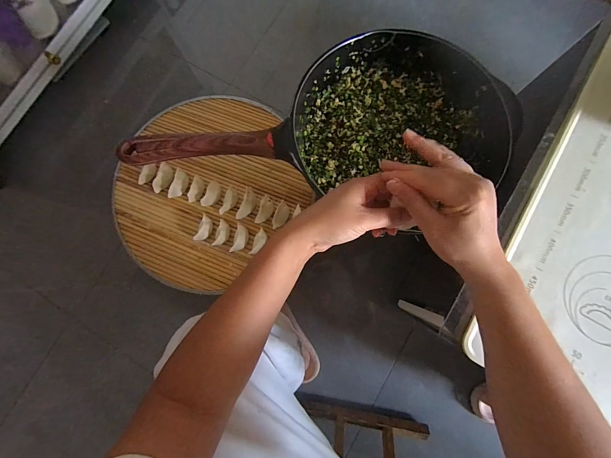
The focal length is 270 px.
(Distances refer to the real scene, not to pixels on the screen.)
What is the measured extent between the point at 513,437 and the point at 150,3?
1042 mm

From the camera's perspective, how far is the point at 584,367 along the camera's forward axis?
27.2cm

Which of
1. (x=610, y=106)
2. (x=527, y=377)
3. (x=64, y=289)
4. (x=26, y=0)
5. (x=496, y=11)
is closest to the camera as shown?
(x=527, y=377)

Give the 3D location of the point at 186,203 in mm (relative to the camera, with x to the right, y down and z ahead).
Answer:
(-247, -54, 560)

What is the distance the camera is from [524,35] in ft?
2.203

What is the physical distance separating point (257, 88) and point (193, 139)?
488 millimetres

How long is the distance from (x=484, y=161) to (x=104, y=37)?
33.56 inches

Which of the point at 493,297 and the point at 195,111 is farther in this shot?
the point at 195,111

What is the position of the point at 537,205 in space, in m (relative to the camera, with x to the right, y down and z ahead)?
(0.253, -0.026, 0.296)

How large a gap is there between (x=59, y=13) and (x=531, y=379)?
37.10 inches

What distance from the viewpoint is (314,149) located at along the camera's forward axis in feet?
1.371

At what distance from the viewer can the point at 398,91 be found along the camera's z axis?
43.5 cm

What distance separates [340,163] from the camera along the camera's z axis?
1.329ft

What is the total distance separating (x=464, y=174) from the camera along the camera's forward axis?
217 millimetres

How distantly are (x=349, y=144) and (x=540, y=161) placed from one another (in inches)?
9.02

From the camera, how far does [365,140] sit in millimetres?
398

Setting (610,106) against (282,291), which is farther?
(610,106)

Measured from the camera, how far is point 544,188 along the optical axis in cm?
29.7

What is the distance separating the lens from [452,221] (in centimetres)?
22.0

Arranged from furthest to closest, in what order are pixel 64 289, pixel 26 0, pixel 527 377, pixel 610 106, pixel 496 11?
pixel 496 11, pixel 64 289, pixel 26 0, pixel 610 106, pixel 527 377

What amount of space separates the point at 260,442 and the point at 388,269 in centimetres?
46.3

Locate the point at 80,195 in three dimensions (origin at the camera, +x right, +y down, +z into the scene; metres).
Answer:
(-0.574, -0.085, 0.688)

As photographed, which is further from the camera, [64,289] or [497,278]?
[64,289]
